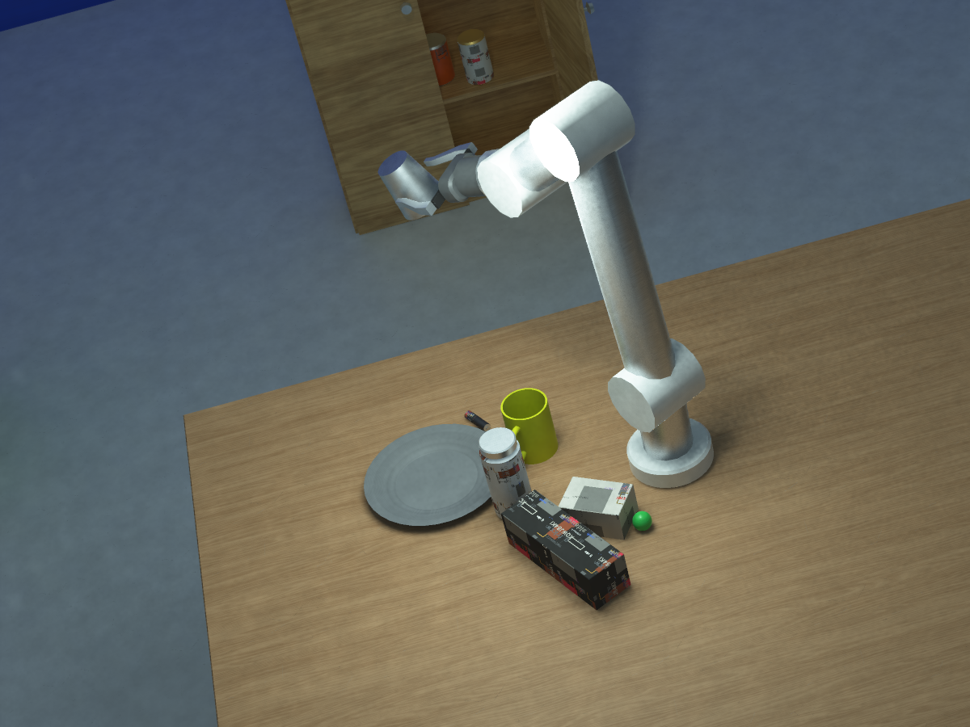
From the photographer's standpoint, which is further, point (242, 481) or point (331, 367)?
point (331, 367)

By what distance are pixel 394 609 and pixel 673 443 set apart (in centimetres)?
48.2

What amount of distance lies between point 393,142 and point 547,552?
7.376 feet

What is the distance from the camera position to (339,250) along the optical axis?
537.7 cm

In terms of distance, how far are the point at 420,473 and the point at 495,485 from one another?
20.3 cm

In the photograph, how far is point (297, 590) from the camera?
3303mm

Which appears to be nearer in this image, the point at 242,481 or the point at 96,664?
the point at 242,481

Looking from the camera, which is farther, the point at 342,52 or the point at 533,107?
the point at 533,107

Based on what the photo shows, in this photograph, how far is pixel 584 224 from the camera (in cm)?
307.0

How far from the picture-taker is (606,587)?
3140 millimetres

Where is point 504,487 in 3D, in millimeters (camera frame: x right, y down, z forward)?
(29, 184, 3269)

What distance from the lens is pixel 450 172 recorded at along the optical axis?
11.099 ft

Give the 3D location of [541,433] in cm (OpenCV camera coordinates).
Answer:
(8.7, 10.7, 337.4)

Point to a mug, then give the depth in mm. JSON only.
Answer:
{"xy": [530, 424], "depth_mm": 3355}

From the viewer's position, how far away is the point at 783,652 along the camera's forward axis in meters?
3.020

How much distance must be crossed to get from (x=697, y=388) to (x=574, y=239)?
6.584 feet

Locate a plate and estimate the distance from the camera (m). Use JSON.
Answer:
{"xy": [428, 476], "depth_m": 3.430}

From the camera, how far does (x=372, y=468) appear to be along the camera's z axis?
345.1 cm

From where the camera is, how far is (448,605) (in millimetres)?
3216
